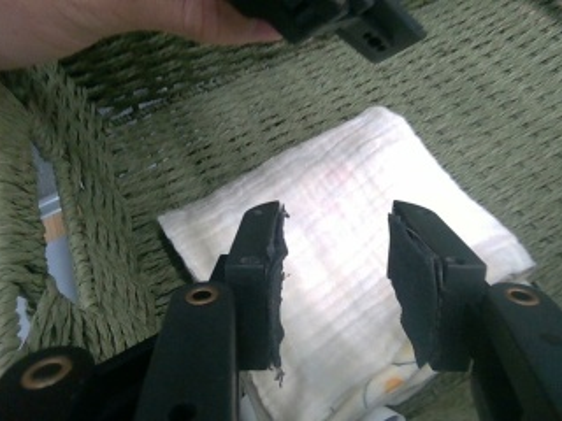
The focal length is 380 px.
Locate the cloth with one point. Don't guess: give "unknown" if it isn't shown.
345,218

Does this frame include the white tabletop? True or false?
false

